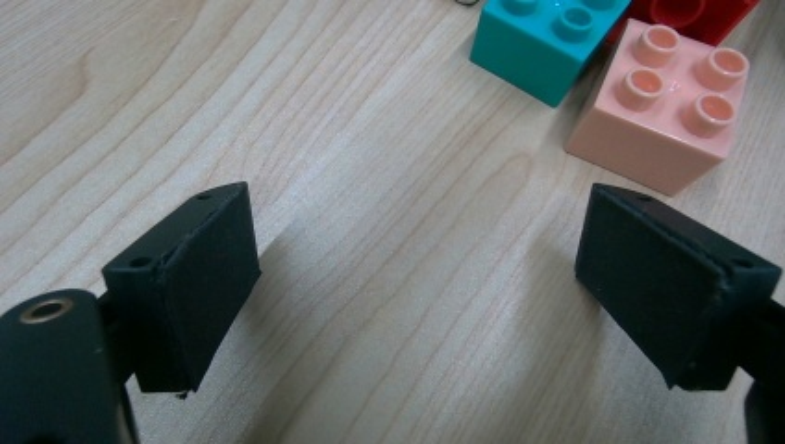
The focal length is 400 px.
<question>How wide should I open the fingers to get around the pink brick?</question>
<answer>33 mm</answer>
